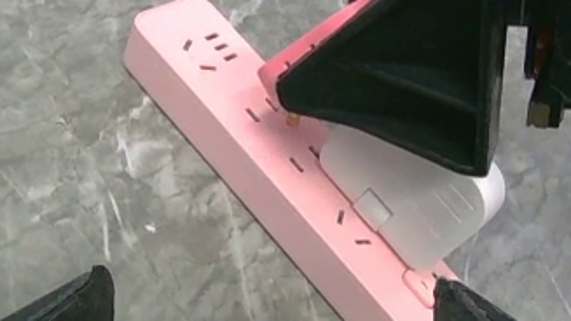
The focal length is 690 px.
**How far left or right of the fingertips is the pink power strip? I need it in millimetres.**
left by 42

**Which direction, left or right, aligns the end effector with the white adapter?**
right

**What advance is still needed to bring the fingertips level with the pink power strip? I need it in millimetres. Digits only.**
150

